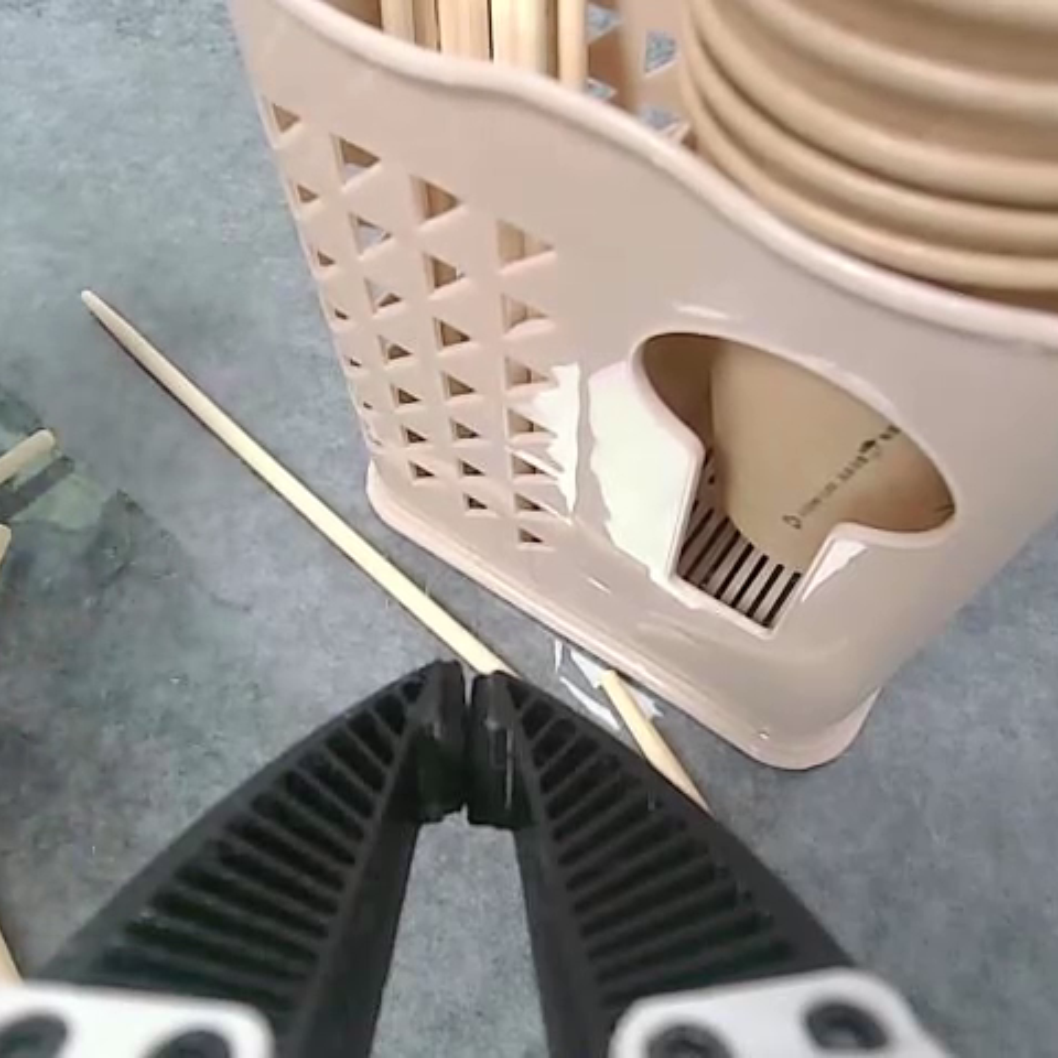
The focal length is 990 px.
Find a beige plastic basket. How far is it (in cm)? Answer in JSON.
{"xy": [530, 391], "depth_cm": 17.3}
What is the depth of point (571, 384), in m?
0.16
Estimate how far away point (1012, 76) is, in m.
0.09
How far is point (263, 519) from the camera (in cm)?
27.2
